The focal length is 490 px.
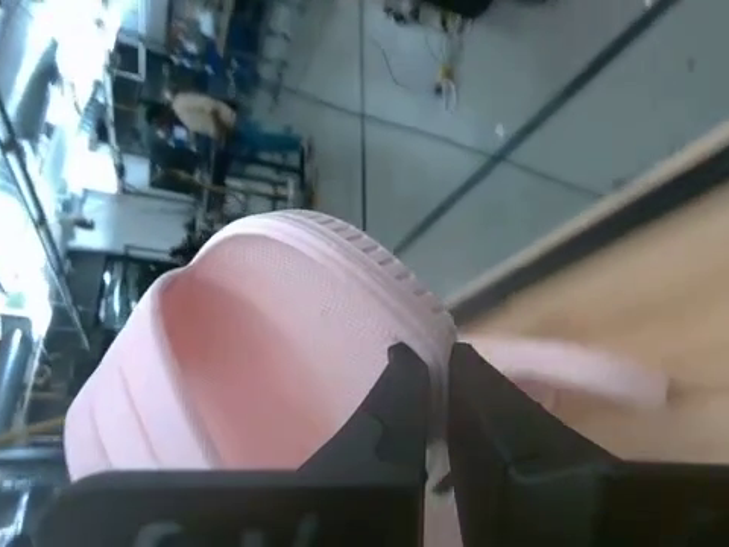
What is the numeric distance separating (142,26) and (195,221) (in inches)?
76.08

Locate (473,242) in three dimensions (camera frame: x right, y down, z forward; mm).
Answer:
(485, -137, 2165)

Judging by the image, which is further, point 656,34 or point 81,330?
point 81,330

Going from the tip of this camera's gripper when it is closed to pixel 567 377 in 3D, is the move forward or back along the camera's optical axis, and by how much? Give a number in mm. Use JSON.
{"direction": "forward", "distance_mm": 221}

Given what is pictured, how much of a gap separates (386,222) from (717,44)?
2115 mm

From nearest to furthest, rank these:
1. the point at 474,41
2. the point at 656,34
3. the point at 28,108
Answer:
the point at 656,34, the point at 474,41, the point at 28,108

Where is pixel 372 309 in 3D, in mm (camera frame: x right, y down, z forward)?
(2, 8, 110)

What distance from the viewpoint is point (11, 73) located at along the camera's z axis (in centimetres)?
422.7

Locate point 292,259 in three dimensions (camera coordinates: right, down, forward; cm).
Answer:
(-1.8, -0.4, 12.5)

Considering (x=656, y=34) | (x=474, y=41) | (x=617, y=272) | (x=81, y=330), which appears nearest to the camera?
(x=617, y=272)

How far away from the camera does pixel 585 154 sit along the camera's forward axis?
1.61 meters

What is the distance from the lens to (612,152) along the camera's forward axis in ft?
4.92

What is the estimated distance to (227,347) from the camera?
139 millimetres

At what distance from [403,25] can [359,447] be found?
3660 millimetres

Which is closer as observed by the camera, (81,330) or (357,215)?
(357,215)

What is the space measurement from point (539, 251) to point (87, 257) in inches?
213.61

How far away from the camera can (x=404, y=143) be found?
304.2 centimetres

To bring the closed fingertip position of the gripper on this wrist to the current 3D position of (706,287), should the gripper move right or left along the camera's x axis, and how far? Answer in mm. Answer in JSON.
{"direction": "right", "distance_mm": 217}

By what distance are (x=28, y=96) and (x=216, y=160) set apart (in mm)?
1647

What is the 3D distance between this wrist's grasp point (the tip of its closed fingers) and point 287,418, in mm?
48

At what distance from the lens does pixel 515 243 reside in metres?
1.88

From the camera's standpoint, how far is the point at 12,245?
464.7 cm

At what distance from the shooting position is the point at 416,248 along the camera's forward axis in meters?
2.70

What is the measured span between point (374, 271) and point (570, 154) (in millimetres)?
1760

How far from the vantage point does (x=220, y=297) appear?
14.1 cm

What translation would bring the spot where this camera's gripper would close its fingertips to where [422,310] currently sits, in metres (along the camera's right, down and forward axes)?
(-0.003, -0.011, 0.000)

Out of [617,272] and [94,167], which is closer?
[617,272]
